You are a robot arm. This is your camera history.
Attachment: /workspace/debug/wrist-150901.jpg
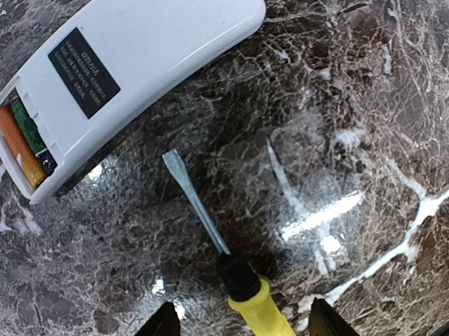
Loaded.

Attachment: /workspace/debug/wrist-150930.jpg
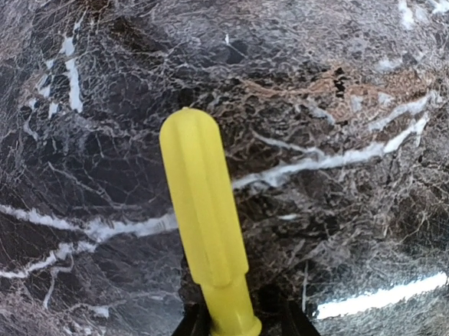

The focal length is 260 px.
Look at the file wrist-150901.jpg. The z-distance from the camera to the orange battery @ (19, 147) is eighty-seven millimetres.
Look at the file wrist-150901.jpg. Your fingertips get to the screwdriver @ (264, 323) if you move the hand nine millimetres to the right, fifteen millimetres down and five millimetres forward.
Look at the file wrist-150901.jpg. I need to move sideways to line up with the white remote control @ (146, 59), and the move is thirty-six millimetres to the left.
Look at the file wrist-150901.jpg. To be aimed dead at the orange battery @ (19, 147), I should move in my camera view up.
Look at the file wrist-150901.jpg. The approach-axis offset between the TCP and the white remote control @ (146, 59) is thirty-one millimetres.
